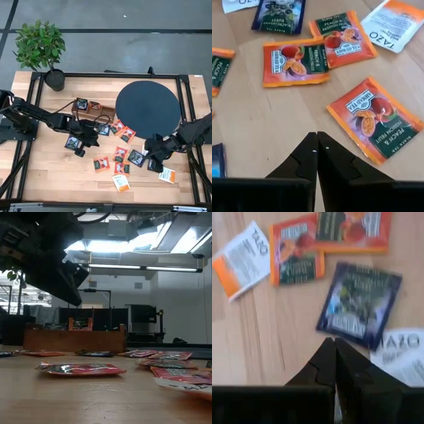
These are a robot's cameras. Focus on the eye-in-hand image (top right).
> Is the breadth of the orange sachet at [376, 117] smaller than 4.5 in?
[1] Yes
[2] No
[1] Yes
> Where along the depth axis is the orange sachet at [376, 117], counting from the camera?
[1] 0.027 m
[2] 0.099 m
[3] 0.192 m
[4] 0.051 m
[3] 0.192 m
